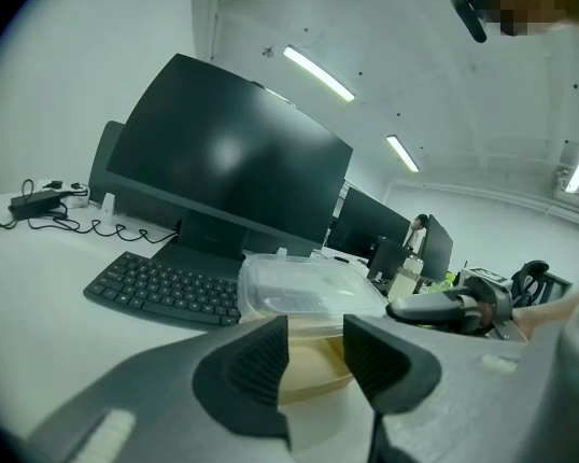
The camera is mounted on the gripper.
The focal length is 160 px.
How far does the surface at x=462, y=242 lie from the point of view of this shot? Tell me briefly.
Looks like 2.06 metres.

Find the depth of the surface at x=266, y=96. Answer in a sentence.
I'd say 0.32 metres.

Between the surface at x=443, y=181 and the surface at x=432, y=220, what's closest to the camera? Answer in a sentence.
I'd say the surface at x=432, y=220.

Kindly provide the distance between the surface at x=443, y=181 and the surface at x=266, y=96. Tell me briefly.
Roughly 4.30 metres in a straight line.

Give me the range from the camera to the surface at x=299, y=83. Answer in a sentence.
The camera is 2.37 metres from the surface at x=299, y=83.

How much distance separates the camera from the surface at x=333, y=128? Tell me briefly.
Approximately 3.26 metres.

